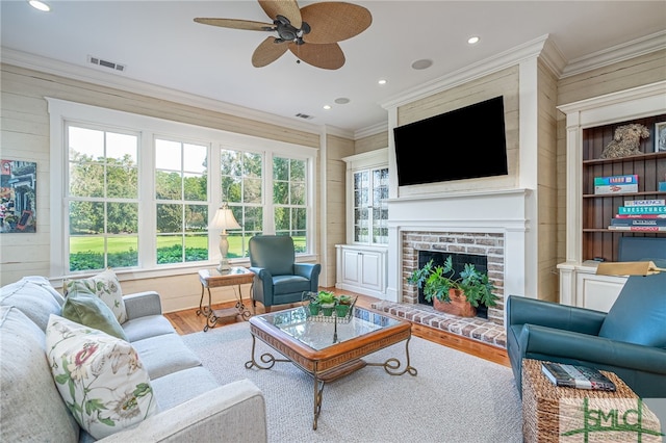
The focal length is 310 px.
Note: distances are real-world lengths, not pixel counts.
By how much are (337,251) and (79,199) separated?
12.4 ft

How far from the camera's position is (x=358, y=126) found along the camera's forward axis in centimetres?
568

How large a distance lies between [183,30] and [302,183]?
121 inches

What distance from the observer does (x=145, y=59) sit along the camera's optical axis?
3.31 meters

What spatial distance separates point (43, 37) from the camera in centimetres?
292

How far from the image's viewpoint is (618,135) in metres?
3.02

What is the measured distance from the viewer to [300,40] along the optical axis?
2.18 meters

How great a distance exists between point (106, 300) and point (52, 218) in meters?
1.97

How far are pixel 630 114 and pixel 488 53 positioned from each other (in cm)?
142

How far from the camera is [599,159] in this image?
10.00 feet

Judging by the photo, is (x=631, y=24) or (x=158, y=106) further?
(x=158, y=106)

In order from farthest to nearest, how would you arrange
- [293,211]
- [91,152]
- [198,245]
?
1. [293,211]
2. [198,245]
3. [91,152]

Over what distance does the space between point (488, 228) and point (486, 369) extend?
1564 millimetres

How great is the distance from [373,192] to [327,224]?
994 mm

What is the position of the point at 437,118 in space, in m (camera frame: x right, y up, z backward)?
(1.29, 1.28, -3.80)

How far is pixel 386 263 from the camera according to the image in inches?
191

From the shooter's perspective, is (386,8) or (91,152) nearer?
(386,8)

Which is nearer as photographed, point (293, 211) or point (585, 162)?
point (585, 162)

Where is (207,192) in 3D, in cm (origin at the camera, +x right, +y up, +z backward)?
(-183, 42, -450)

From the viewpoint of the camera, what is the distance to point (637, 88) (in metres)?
2.78

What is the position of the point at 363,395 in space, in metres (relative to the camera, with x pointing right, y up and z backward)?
(0.21, -1.20, -2.13)

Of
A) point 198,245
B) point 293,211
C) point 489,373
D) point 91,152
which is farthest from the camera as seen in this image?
point 293,211

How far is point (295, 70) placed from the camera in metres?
3.53
